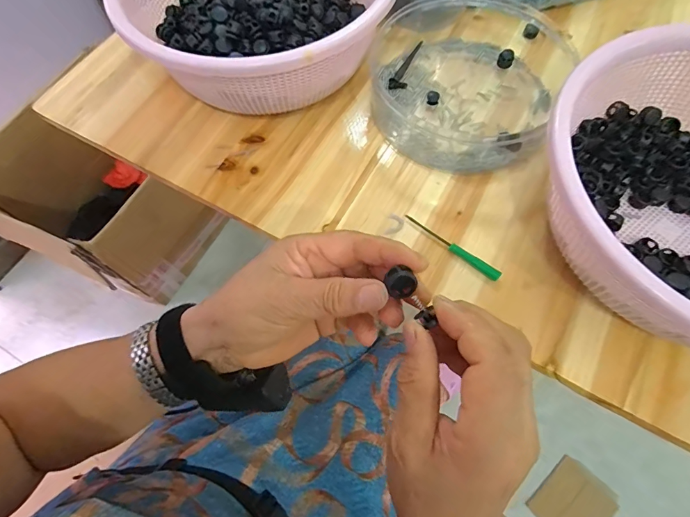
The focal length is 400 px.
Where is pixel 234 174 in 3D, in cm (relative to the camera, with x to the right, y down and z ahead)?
(-11.2, -8.6, 40.6)

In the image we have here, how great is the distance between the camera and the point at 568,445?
960 mm

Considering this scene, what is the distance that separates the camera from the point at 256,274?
0.239m

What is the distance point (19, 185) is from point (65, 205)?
0.132 meters

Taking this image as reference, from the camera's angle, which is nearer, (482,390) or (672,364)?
(482,390)

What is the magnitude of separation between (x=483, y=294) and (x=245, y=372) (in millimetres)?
204

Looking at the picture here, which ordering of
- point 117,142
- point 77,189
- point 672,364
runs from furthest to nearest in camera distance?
point 77,189, point 117,142, point 672,364

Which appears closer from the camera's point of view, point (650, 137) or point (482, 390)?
point (482, 390)

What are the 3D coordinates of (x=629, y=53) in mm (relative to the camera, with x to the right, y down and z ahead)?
(232, -167, 326)

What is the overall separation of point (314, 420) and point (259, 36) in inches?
17.06

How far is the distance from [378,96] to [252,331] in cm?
30.9

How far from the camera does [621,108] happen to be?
0.369 metres

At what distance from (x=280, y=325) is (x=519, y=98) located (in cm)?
37.0

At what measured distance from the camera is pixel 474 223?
0.374 metres

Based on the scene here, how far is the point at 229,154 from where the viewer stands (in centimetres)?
41.8

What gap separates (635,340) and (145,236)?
33.81 inches

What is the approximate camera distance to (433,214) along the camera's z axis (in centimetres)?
38.1

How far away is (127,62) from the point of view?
0.483 metres

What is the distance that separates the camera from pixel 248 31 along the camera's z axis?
0.392 metres

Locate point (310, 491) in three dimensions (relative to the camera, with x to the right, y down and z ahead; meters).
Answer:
(-0.036, 0.246, 0.423)

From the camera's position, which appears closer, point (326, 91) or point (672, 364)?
point (672, 364)

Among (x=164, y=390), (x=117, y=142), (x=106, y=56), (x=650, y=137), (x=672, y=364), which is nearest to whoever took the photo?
(x=164, y=390)

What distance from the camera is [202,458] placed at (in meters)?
0.400
